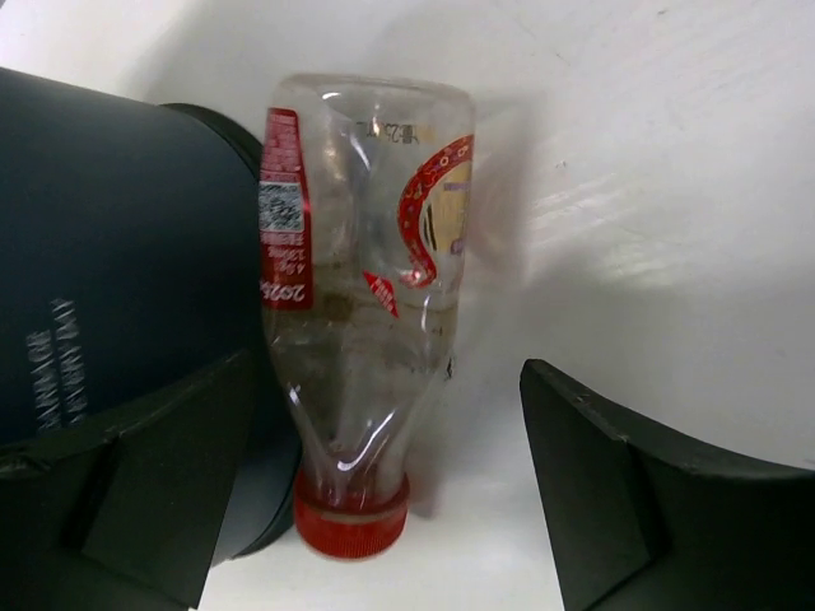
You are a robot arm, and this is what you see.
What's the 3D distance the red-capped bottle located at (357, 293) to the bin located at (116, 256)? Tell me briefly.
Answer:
Somewhere around 68 millimetres.
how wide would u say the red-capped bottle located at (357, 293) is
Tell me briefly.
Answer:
roughly 58 millimetres
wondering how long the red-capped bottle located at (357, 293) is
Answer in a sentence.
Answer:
I make the red-capped bottle located at (357, 293) about 144 millimetres.
